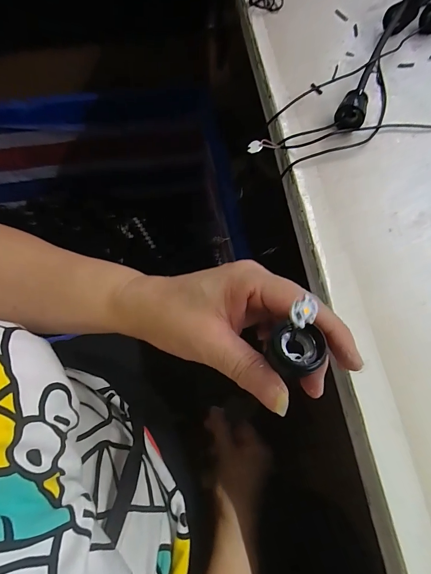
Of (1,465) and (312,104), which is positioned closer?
(1,465)

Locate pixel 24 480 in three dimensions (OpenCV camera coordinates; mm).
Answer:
(-98, 100, 166)

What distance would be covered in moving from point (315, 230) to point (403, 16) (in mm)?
310

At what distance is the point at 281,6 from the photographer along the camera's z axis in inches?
16.59

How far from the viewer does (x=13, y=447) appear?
0.541 ft

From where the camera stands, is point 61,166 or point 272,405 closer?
point 272,405

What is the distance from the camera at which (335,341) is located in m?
0.162

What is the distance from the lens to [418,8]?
1.289ft

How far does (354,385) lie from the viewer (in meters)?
0.239

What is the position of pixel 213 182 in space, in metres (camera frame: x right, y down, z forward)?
(-0.005, -0.340, 1.081)

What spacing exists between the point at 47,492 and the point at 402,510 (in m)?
0.221

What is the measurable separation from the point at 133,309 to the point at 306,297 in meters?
0.100

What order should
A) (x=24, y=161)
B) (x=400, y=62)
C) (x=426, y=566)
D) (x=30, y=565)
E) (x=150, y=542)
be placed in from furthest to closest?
(x=24, y=161), (x=400, y=62), (x=150, y=542), (x=426, y=566), (x=30, y=565)

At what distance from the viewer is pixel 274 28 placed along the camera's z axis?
42.2cm

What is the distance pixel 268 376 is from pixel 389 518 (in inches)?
5.64

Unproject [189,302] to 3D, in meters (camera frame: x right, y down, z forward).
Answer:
(-0.014, 0.009, 0.178)

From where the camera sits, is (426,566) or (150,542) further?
(150,542)

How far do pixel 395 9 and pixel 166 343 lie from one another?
462 mm

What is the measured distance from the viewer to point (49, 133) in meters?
0.875

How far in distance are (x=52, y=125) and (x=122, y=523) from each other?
3.044ft

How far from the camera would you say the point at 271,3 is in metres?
0.430

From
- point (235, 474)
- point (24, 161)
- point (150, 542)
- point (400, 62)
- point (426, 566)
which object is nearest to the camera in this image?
point (426, 566)

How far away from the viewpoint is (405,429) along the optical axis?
24.6 cm
